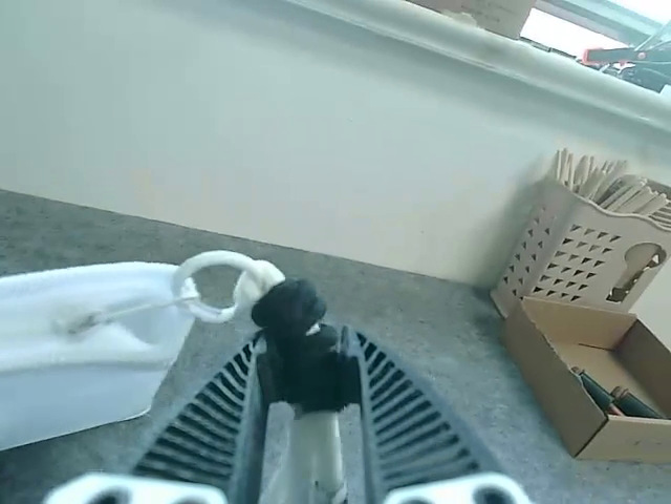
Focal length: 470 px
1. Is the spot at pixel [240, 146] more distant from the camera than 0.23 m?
yes
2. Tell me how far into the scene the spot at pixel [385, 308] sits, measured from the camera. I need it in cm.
Maybe 47.4 cm.
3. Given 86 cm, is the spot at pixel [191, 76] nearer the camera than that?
yes
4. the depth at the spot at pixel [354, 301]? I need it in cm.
I'd say 46.7 cm.
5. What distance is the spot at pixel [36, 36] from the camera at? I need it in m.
Estimated at 0.393 m.
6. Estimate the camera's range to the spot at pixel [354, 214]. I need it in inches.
Depth: 21.0 in.
